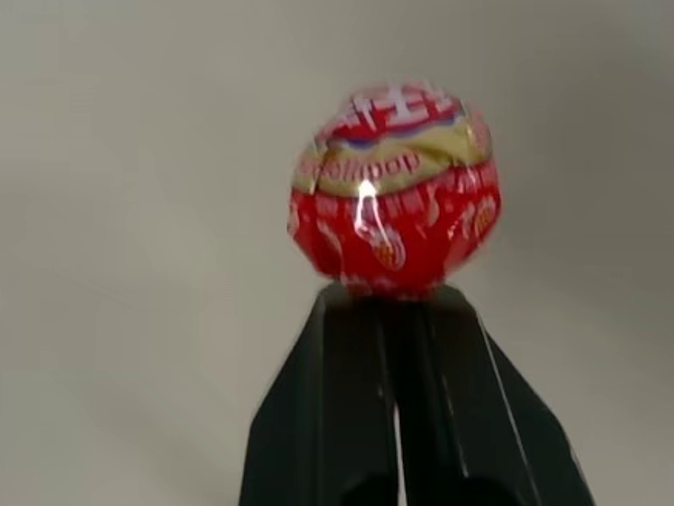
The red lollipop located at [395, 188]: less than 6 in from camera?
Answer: Yes
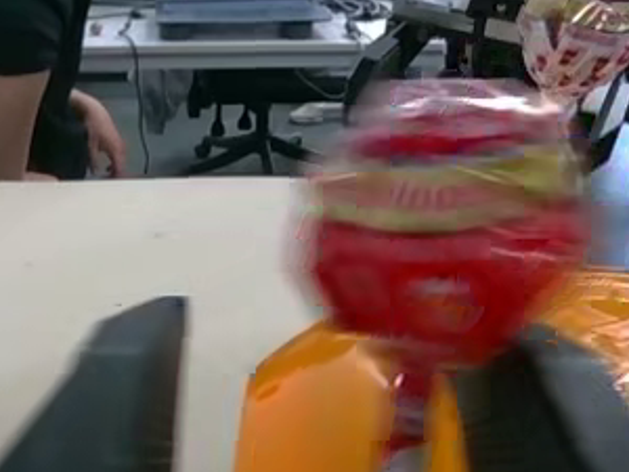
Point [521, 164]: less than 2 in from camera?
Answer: No
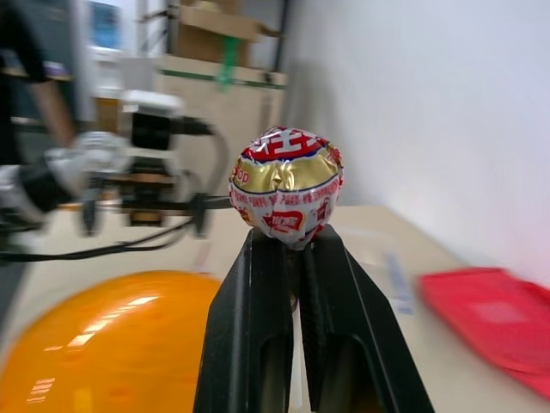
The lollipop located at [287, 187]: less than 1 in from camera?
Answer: No
